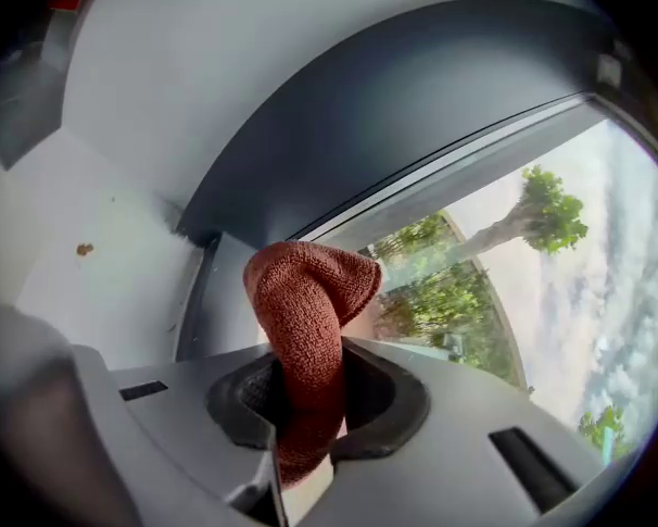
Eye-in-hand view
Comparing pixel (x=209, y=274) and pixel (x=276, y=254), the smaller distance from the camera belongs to pixel (x=276, y=254).
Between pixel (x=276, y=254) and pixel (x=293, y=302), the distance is 26 mm.
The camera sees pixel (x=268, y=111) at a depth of 92 mm.
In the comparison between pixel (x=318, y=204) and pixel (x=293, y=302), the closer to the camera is pixel (x=293, y=302).
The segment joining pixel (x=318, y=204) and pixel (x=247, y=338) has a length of 163 mm.
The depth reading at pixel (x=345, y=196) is 153 mm.
